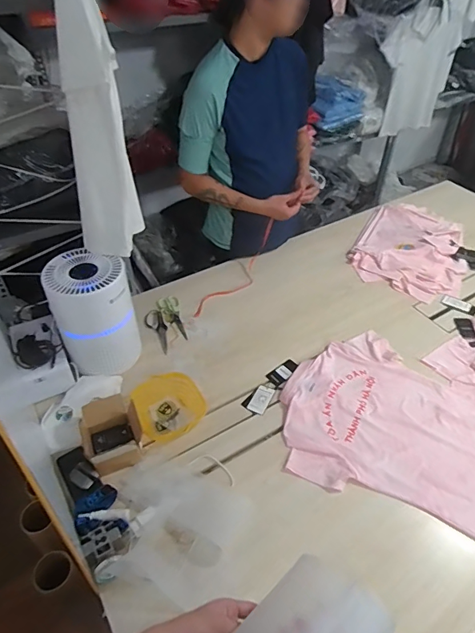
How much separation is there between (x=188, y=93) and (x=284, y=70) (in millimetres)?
323

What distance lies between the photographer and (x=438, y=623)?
2.572 ft

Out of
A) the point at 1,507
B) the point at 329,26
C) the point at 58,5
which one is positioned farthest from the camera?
the point at 329,26

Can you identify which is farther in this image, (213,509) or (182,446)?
(182,446)

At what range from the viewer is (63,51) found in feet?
2.62

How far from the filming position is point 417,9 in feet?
7.52

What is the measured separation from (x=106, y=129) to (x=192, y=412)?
27.19 inches

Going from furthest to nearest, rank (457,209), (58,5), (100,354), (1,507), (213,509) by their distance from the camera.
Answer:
(457,209) > (1,507) > (100,354) > (213,509) > (58,5)

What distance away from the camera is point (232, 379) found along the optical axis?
119.7 centimetres

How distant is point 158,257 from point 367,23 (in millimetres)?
1664

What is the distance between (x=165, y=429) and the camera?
3.518 feet

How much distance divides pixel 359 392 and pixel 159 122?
1.65 metres

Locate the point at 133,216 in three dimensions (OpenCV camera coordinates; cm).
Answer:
(-26.0, -25.2, 107.2)

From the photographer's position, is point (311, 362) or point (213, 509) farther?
point (311, 362)

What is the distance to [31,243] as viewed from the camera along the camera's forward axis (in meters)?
1.13

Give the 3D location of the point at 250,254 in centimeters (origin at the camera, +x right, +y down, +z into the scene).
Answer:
(4.9, -23.1, 157.4)

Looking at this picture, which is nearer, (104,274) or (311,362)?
(104,274)

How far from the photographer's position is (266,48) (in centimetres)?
125.6

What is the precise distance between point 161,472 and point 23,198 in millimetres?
737

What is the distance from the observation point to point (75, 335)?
3.499 ft

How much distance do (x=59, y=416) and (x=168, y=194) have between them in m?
1.69

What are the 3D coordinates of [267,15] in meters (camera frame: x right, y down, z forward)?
(0.080, -0.805, 1.140)

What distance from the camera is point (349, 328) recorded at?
1.34 meters
